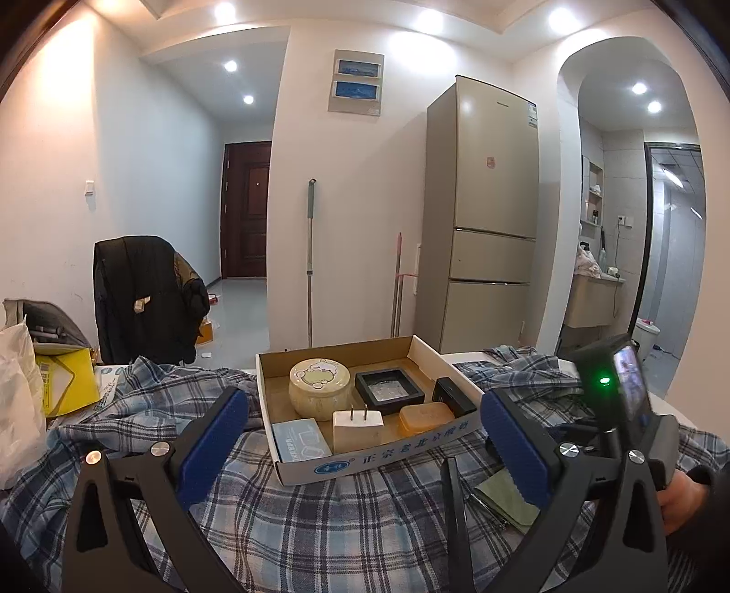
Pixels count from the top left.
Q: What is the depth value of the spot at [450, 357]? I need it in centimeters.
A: 49
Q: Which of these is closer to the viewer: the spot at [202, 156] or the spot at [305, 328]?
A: spot at [305, 328]
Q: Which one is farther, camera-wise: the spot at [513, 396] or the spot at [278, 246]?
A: spot at [278, 246]
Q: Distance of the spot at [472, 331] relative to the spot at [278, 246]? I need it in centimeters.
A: 121
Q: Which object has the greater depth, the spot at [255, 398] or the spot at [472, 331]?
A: spot at [472, 331]
